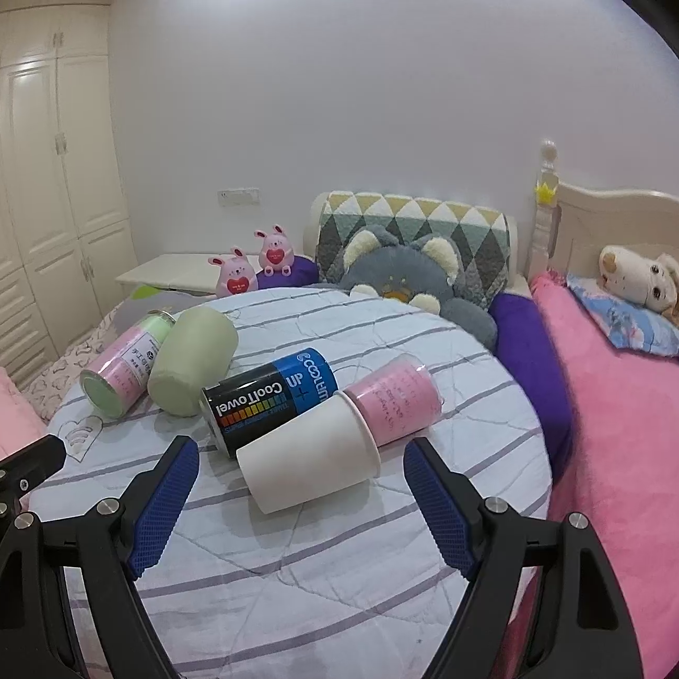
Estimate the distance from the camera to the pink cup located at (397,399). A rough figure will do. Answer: 24 cm
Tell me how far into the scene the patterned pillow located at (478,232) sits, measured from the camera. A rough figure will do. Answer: 87 cm
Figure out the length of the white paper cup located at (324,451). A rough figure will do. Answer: 9 cm
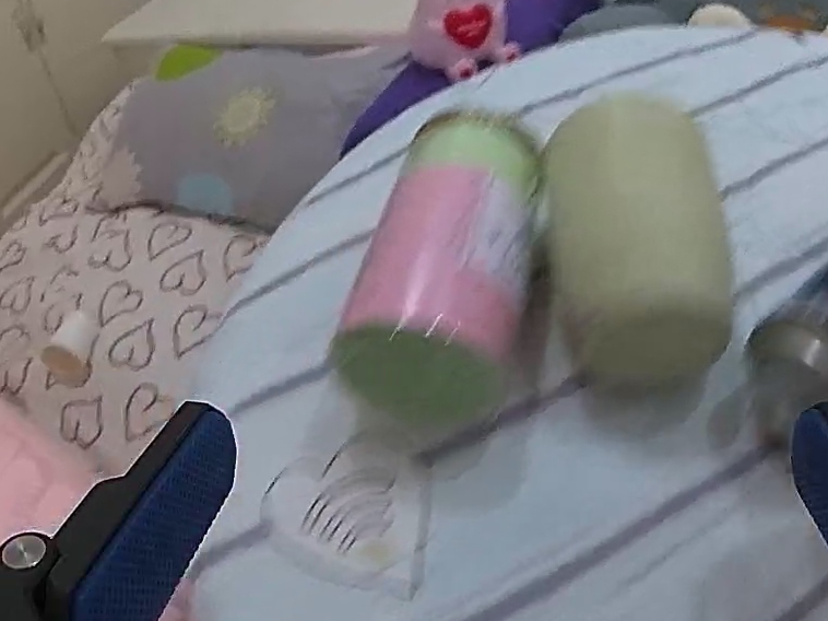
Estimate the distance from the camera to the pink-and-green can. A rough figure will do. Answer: 22 cm
